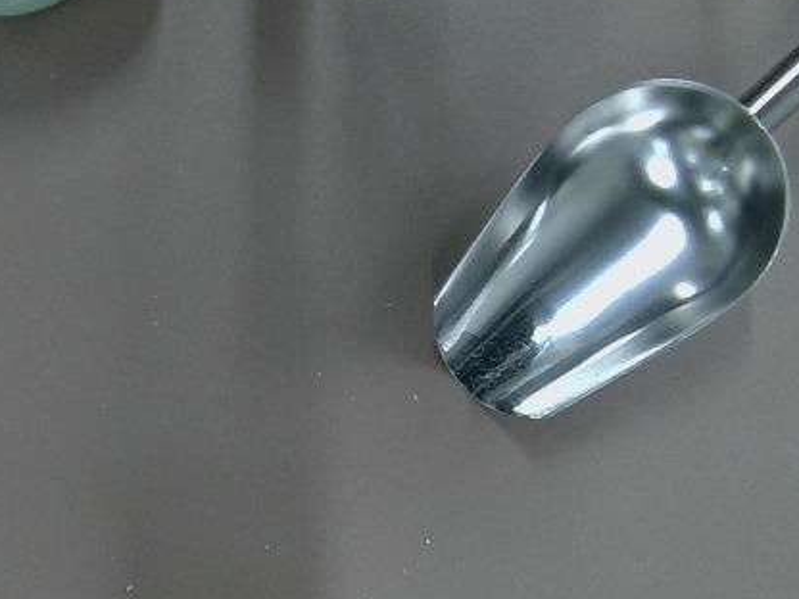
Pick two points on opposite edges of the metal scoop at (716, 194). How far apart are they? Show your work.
Physical span ≈ 9.0 cm
Endpoints: (611, 96), (777, 251)
Apparent span = sqrt((777 - 611)^2 + (251 - 96)^2) = 227 px
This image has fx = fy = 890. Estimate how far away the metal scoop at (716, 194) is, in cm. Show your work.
Distance from the camera = focal length * physical span / apparent span = 890 * 9.0 / 227 = 35.3 cm
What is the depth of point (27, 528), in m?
0.405
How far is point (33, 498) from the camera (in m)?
0.405
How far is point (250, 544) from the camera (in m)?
0.396
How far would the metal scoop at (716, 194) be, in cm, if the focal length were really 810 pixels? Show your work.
Distance from the camera = focal length * physical span / apparent span = 810 * 9.0 / 227 = 32.1 cm
